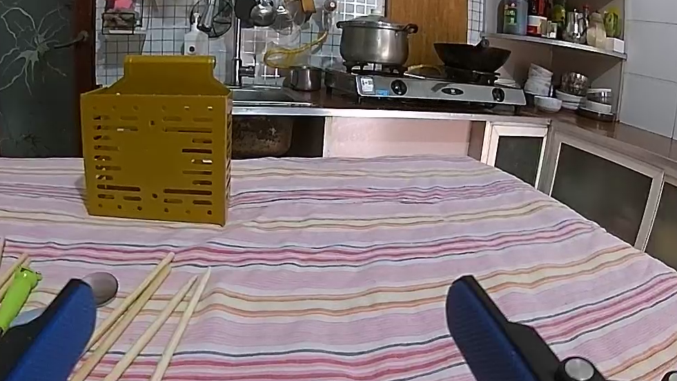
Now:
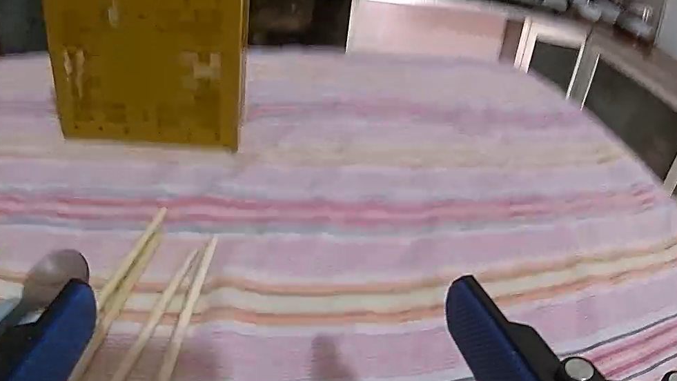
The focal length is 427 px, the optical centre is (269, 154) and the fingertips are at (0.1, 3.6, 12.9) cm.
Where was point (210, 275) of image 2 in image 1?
[206, 289]
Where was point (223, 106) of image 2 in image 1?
[214, 190]
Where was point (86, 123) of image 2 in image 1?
[108, 201]
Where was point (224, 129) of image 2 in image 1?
[215, 207]
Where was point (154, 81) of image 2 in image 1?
[162, 170]
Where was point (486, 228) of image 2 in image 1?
[419, 259]
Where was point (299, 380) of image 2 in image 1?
[272, 346]
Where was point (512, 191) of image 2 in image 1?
[445, 237]
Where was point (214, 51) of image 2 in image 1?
[208, 149]
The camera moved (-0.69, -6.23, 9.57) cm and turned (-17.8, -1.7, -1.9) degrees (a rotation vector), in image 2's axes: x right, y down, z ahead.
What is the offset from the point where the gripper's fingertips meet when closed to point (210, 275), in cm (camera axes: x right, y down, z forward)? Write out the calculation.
Match in image 1: (206, 289)
Lens distortion: small
With the camera's turn undone = (206, 289) rotated by (17.8, 1.7, 1.9) degrees = (219, 150)
Disparity in y = 150 - 275 = -125 px
Pixels from centre = 150 - 154 = -4 px
Depth = (focal length * move down - pixels from centre * move ahead) / disparity = (427 * (-6.23) - (-4) * 9.57) / (-125) = (-2660.21 - (-38.28)) / (-125) = -2621.93 / (-125) = 21.0 cm
Right of the camera ≈ -3.0 cm
Down from the camera ≈ 6.1 cm
Offset = (right, down, depth) - fingertips = (-3.0, 6.1, 21.0) - (0.1, 3.6, 12.9) = (-3.1, 2.5, 8.1) cm
Would the fingertips close on that exact spot? no
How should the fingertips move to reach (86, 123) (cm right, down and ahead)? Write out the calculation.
Match in image 1: (108, 201)
Lens distortion: too large to triangulate
Estimated depth ≈ 32.2 cm
Right of the camera ≈ -14.8 cm
Down from the camera ≈ -2.5 cm
Offset = (right, down, depth) - fingertips = (-14.8, -2.5, 32.2) - (0.1, 3.6, 12.9) = (-14.9, -6.1, 19.3) cm
Would the fingertips close on that exact spot? no
